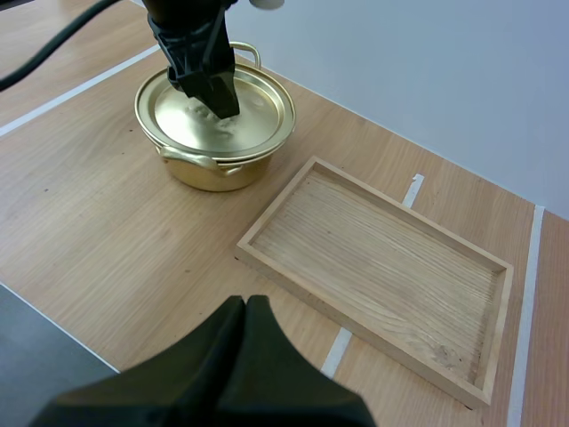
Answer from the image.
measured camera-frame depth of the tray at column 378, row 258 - 0.38 meters.
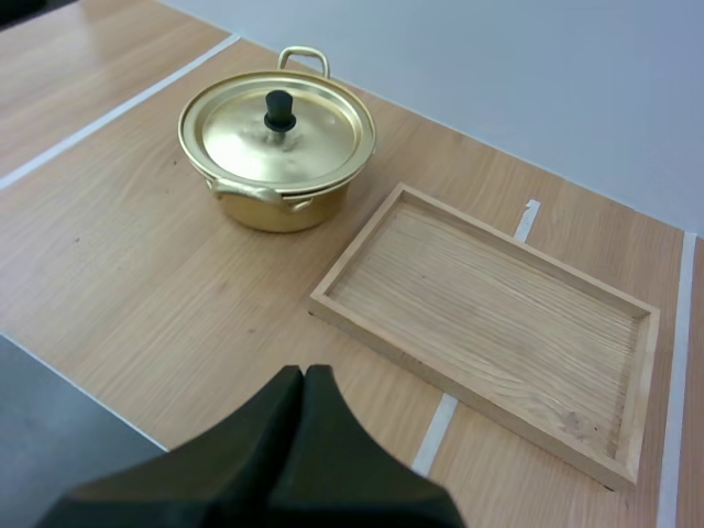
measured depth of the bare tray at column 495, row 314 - 0.37 meters.
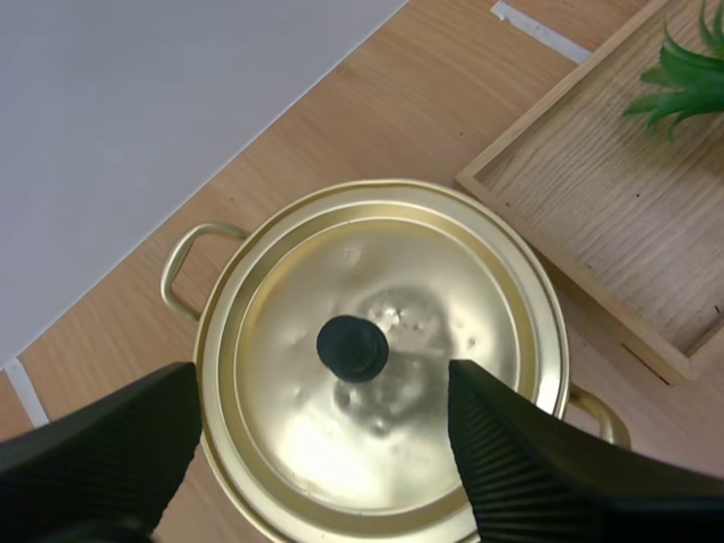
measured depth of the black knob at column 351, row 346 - 0.17 meters.
